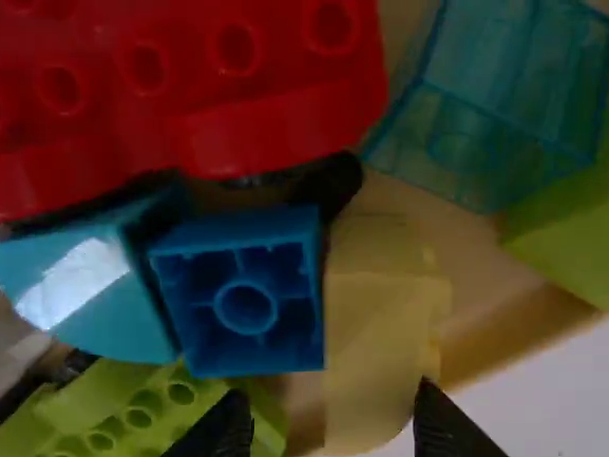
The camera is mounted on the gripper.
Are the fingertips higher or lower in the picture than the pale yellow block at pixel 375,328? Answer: lower
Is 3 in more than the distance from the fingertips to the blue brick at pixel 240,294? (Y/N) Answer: Y
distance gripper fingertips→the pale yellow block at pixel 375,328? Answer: approx. 2.6 cm
